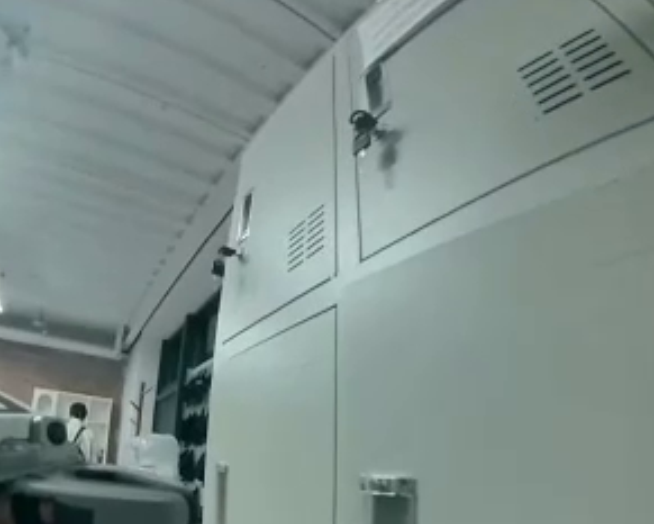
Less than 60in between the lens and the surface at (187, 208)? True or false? False.
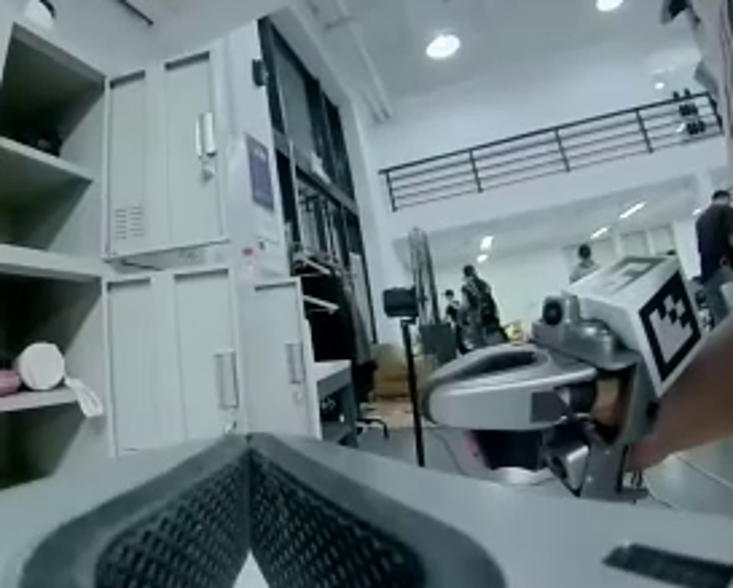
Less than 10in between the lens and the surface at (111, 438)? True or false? False.
